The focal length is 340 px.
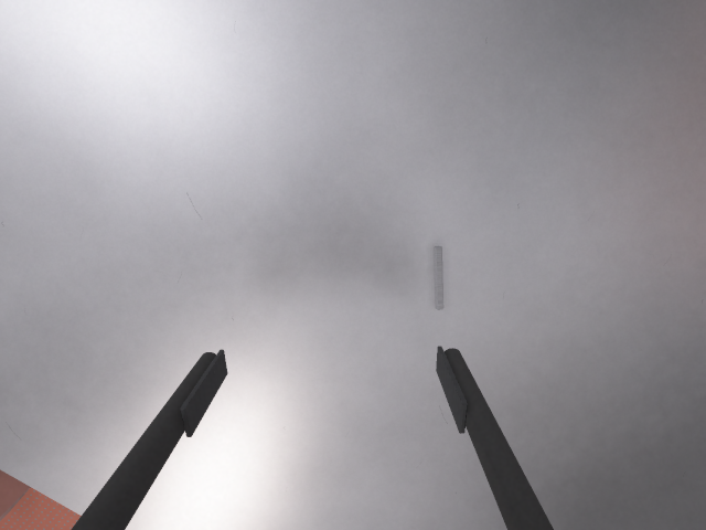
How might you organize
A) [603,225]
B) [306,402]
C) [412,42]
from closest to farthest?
[412,42]
[603,225]
[306,402]

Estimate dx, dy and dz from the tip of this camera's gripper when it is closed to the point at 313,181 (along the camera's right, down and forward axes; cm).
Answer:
(-0.9, -7.1, 2.4)

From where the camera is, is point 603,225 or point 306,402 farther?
point 306,402

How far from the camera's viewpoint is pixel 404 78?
0.449 feet

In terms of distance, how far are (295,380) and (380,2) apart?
0.171 metres

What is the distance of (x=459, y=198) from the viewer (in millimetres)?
150

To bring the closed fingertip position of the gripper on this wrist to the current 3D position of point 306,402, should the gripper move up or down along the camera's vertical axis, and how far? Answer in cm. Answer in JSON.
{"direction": "down", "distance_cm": 3.8}

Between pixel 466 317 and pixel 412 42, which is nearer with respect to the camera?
pixel 412 42

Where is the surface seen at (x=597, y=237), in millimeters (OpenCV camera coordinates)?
(113, -13, 156)

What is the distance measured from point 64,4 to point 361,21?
113 mm

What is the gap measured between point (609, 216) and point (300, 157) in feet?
0.464

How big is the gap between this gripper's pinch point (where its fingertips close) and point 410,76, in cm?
11.6

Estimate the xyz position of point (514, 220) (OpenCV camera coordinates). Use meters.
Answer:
(0.073, -0.020, 0.153)

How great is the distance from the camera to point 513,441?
7.38 inches

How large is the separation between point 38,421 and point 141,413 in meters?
0.055

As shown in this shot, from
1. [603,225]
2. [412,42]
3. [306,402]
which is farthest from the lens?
[306,402]

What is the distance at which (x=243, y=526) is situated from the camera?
20.2 cm

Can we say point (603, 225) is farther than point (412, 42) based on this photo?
Yes

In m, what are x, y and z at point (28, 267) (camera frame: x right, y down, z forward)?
(-0.150, 0.001, 0.156)

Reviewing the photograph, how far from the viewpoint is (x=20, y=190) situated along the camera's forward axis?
14.7cm

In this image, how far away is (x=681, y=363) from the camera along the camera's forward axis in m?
0.175

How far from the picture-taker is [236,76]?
13.6cm

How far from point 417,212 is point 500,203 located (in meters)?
0.037

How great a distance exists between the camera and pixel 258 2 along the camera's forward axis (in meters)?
0.129

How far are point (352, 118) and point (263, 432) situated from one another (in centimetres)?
16.5

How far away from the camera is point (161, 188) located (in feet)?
0.483
